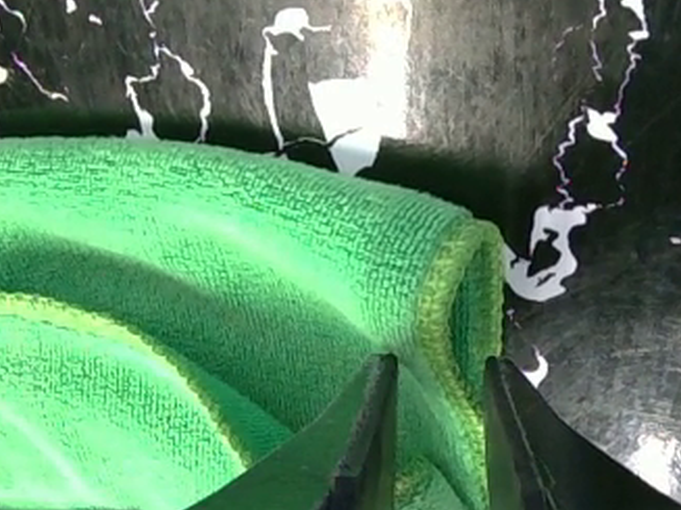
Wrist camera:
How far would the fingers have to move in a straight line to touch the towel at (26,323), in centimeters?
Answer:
It's 9 centimeters.
